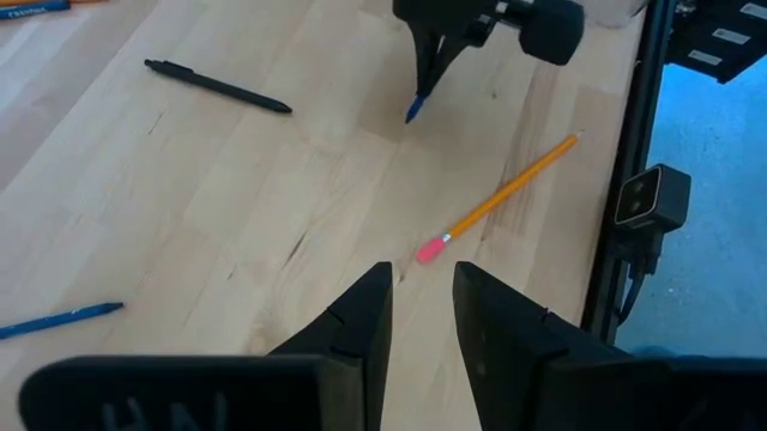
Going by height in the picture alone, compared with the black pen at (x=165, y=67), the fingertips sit lower.
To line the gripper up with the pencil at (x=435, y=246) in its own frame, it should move 1.1 in right and 2.9 in down.
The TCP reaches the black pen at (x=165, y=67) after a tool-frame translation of 8.5 in left, 2.6 in up and 11.2 in forward.
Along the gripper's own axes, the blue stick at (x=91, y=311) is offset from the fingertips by 9.0 in left, 4.1 in down and 5.7 in forward.
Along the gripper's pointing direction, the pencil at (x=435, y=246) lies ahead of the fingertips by 7.6 in.
